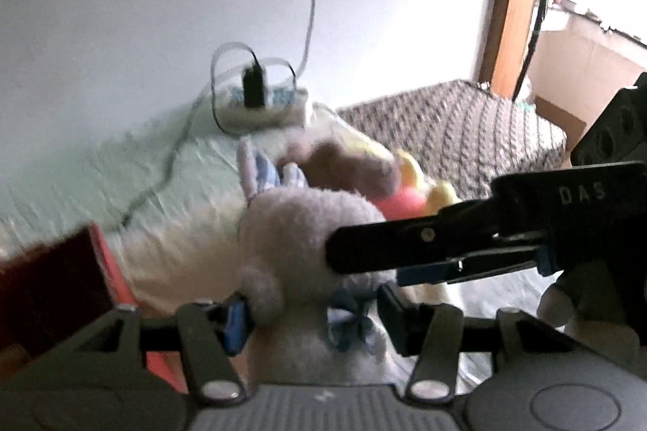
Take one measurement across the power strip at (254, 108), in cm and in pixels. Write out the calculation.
True span ≈ 17.3 cm
Edges: (217, 108), (312, 108)
Span in the image = 312 - 217 = 95 px
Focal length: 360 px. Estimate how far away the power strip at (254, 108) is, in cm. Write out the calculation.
Depth = focal length × true span / span in the image = 360 × 17.3 / 95 = 65.6 cm
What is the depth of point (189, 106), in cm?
66.4
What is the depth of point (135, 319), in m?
0.082
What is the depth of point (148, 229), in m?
0.421
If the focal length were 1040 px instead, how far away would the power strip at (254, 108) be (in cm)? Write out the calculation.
Depth = focal length × true span / span in the image = 1040 × 17.3 / 95 = 189.4 cm
